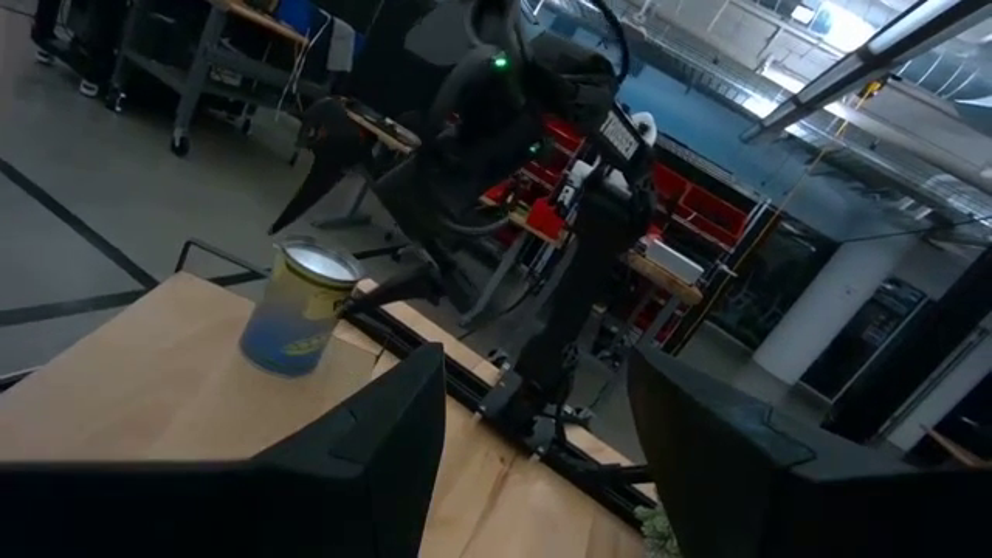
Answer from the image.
the blue-grey-topped can width: 2.4 inches
the blue-grey-topped can longest dimension: 4.3 inches
the blue-grey-topped can range from camera: 15.2 inches
